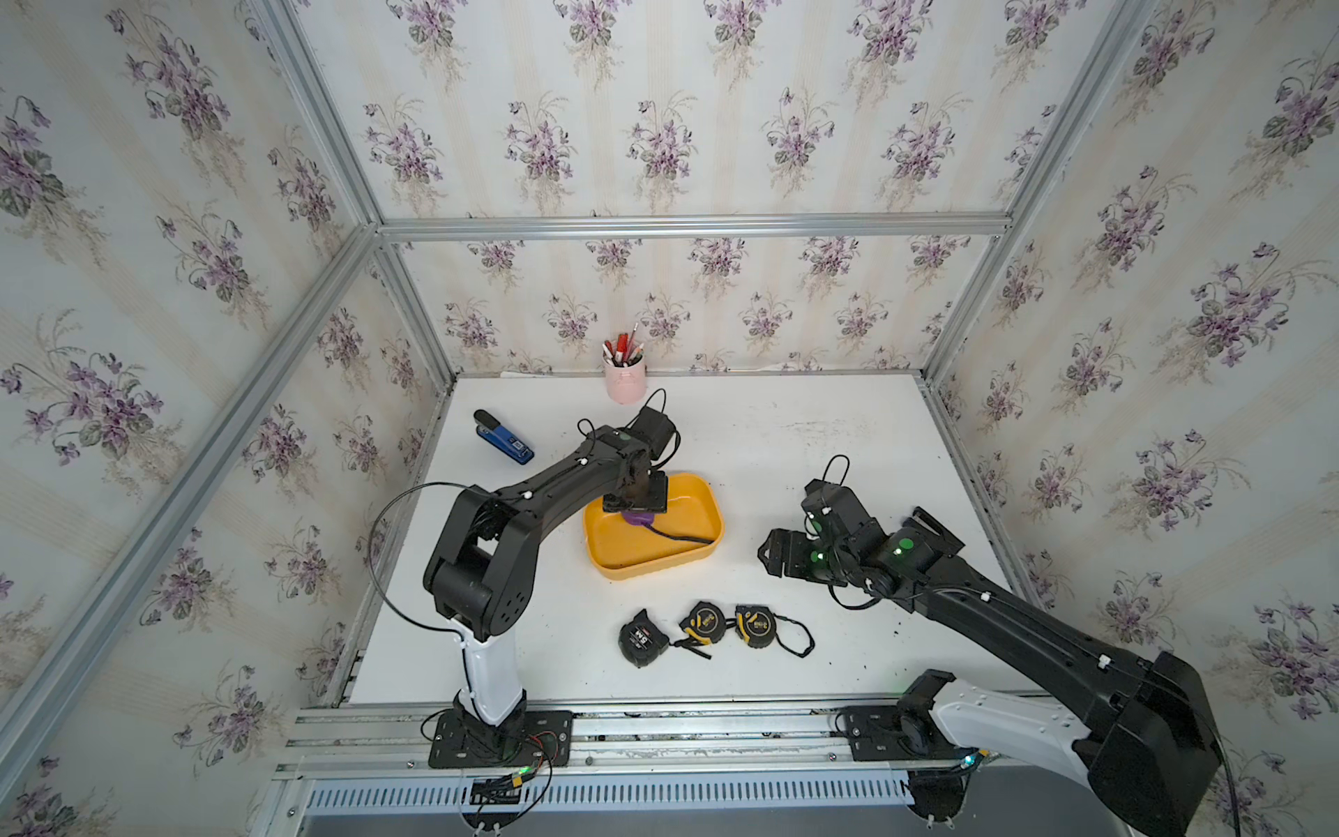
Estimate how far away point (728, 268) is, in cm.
107.0
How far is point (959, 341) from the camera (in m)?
1.172
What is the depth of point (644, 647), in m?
0.795
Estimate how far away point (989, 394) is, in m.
1.077
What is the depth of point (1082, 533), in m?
0.858
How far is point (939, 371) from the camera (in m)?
1.242
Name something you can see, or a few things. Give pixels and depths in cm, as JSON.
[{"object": "black tape measure with strap", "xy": [641, 642], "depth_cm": 80.0}, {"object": "pink pen holder cup", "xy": [626, 383], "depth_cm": 112.1}, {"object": "blue black stapler", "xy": [489, 428], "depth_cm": 106.8}, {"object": "red pens in cup", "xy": [624, 353], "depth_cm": 114.0}]
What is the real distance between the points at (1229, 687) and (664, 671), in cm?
72.7
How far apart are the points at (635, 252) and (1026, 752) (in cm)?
96.3
